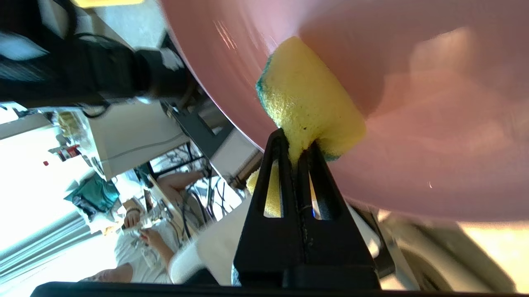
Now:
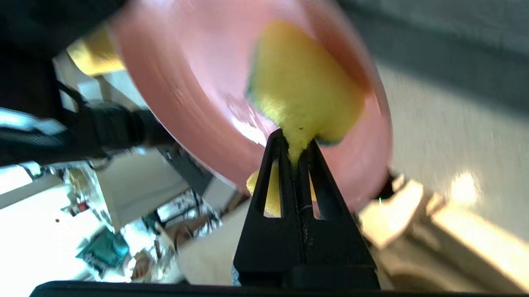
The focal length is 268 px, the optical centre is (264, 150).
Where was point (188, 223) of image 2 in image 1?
[180, 177]
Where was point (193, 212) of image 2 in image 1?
[186, 166]
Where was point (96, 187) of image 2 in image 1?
[87, 133]
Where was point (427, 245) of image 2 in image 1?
[419, 223]
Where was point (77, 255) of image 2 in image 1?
[65, 197]
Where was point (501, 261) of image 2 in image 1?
[489, 246]
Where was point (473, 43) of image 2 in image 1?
out of view
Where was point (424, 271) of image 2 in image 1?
[413, 248]
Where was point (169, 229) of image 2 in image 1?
[161, 182]
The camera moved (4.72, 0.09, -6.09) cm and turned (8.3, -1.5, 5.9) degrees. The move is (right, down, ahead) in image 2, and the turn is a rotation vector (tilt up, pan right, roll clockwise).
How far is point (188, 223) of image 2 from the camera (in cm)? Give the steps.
In image 1: (180, 177)
Lens distortion: small
With the camera's turn undone = (180, 177) rotated by (-8.3, 1.5, -5.9) degrees = (191, 225)
Shift in x = 191 − 188 = 3 px, too small to triangulate
Depth by eye ≈ 226.0 cm
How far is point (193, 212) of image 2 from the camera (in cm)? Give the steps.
In image 1: (186, 166)
Lens distortion: small
With the camera's turn undone = (186, 166) rotated by (-8.3, 1.5, -5.9) degrees = (196, 213)
Shift in x = 196 − 193 = 3 px, too small to triangulate
Depth by eye ≈ 242.3 cm
